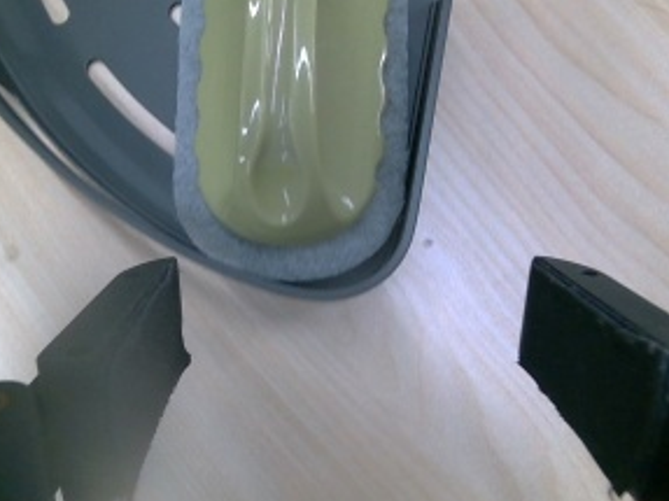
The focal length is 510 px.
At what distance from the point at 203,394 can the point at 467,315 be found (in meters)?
0.103

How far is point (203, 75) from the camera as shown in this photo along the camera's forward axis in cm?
16.1

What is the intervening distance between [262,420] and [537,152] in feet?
0.480

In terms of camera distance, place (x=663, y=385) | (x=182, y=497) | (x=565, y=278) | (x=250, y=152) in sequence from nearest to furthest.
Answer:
(x=663, y=385)
(x=565, y=278)
(x=250, y=152)
(x=182, y=497)

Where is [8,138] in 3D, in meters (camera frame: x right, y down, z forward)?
(-0.131, -0.045, 0.196)

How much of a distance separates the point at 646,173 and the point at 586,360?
0.486 ft

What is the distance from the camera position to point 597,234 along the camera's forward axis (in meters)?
0.197

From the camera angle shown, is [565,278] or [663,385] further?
[565,278]

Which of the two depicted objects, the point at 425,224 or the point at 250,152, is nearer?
the point at 250,152

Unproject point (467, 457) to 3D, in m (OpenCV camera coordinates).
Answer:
(0.049, 0.076, 0.187)

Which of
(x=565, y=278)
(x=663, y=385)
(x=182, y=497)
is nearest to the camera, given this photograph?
(x=663, y=385)

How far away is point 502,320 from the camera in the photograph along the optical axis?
0.192 metres

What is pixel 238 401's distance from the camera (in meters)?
0.188

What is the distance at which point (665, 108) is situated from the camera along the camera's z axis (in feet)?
0.662

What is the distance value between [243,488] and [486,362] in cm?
10.2

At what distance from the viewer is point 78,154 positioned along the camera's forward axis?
0.634 ft

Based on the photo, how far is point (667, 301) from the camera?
195mm

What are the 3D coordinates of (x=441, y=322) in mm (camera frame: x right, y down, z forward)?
(40, 27, 192)

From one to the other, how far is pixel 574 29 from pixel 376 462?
0.602 feet

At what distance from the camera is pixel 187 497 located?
18.5 cm

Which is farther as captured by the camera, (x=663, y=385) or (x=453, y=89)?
(x=453, y=89)

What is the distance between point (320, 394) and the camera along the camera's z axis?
189 mm

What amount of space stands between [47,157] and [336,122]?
0.101m
